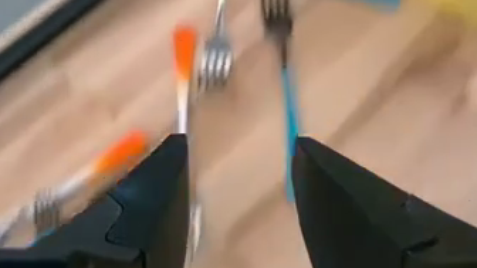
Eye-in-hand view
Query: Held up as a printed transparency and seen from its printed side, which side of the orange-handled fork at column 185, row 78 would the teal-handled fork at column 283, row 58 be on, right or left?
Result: right
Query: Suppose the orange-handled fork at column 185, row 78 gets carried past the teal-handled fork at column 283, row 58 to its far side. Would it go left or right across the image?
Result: right
